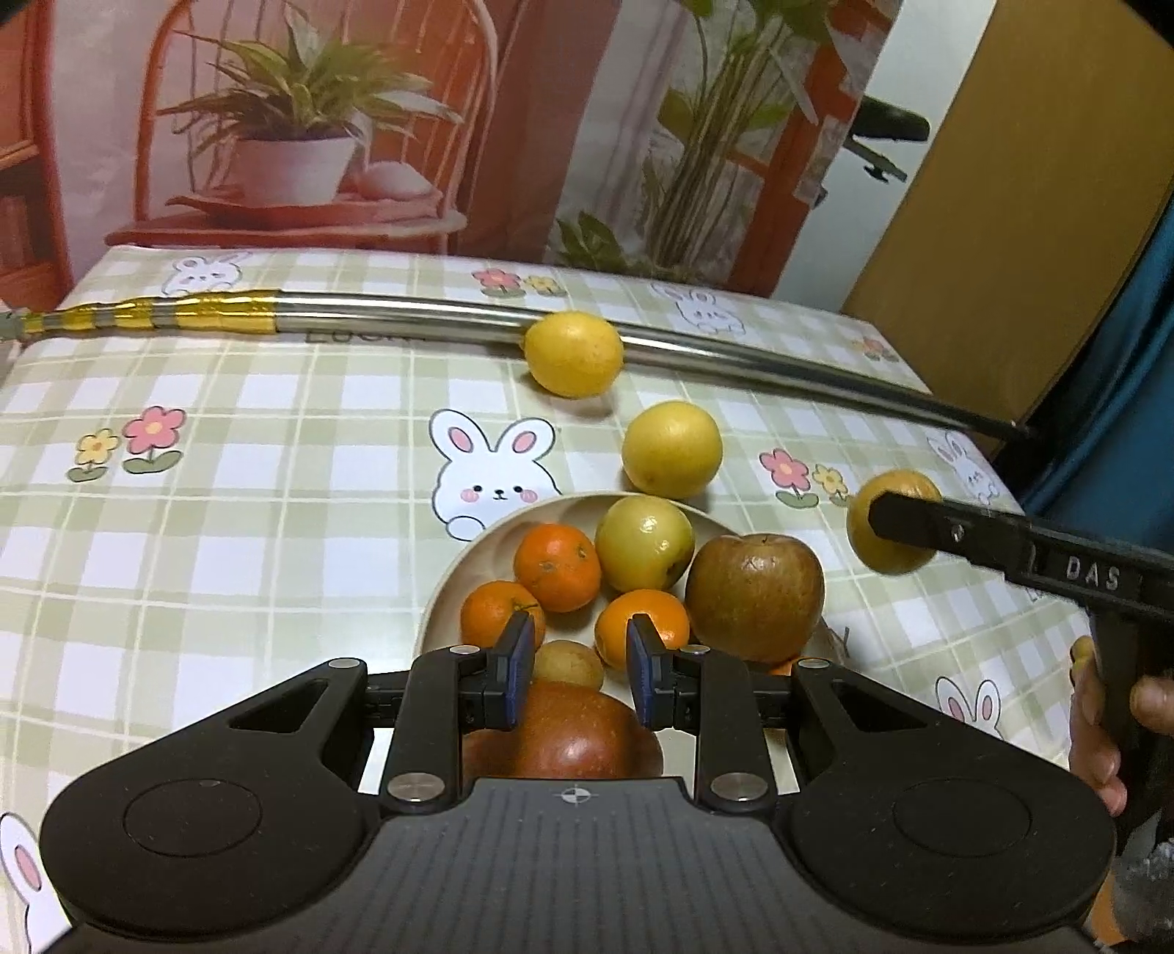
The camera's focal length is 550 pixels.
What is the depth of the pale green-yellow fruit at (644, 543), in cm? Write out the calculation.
Real size ~ 4.4 cm
Edge pixels: (595, 546), (695, 540)
Apparent size = sqrt((695 - 595)**2 + (546 - 540)**2) = 100 px
Distance = focal length * real size / apparent size = 550 * 4.4 / 100 = 24.2 cm
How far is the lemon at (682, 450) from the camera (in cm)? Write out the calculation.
Real size ~ 5.5 cm
Edge pixels: (621, 450), (723, 450)
Apparent size = 723 - 621 = 102 px
Distance = focal length * real size / apparent size = 550 * 5.5 / 102 = 29.7 cm
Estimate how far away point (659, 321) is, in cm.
45.6
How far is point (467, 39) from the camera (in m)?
0.42
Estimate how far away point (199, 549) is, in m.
0.21
